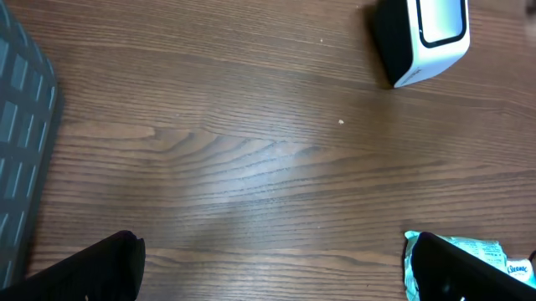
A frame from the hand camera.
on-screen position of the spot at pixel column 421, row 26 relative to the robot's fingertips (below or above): above
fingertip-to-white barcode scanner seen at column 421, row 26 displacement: 17.2 cm right, 6.6 cm up, 26.4 cm forward
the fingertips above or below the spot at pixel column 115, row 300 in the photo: above
